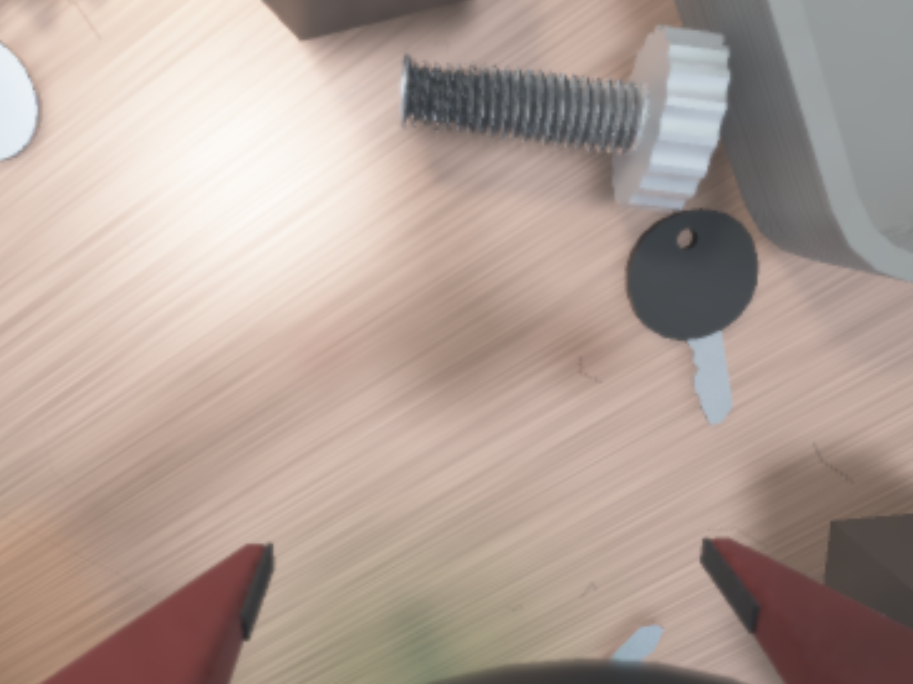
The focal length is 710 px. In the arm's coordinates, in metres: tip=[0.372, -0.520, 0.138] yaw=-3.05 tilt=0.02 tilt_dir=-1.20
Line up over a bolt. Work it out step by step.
Bolt: at (595, 111)
Where the gripper would land: (468, 437)
Offset right in the picture ≈ 0.020 m
Offset up in the picture ≈ 0.064 m
Picture right, in the arm's axes = (cos(yaw), sin(yaw)) = (cos(-3.05), sin(-3.05)) = (-0.996, -0.091)
Picture up, in the arm's axes = (-sin(yaw), cos(yaw)) = (0.091, -0.996)
Move = offset right × picture right + offset up × picture up = 0.020 × (-0.996, -0.091) + 0.064 × (0.091, -0.996) = (-0.014, -0.066) m
New position = tip + move = (0.372, -0.520) + (-0.014, -0.066) = (0.358, -0.586) m
Distance to move = √((-0.014)² + (-0.066)²) = 0.067 m
Already lined up (within 0.02 m)? 0.067 ≥ 0.02, so no
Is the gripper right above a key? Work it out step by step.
Key: at (696, 291)
Where the gripper would land: (468, 437)
Offset right in the picture ≈ 0.046 m
Offset up in the picture ≈ 0.032 m
Picture right, in the arm's axes = (cos(yaw), sin(yaw)) = (cos(-3.05), sin(-3.05)) = (-0.996, -0.091)
Picture up, in the arm's axes = (-sin(yaw), cos(yaw)) = (0.091, -0.996)
Move = offset right × picture right + offset up × picture up = 0.046 × (-0.996, -0.091) + 0.032 × (0.091, -0.996) = (-0.043, -0.036) m
New position = tip + move = (0.372, -0.520) + (-0.043, -0.036) = (0.329, -0.556) m
Distance to move = √((-0.043)² + (-0.036)²) = 0.056 m
Lined up (within 0.02 m)? 0.056 ≥ 0.02, so no
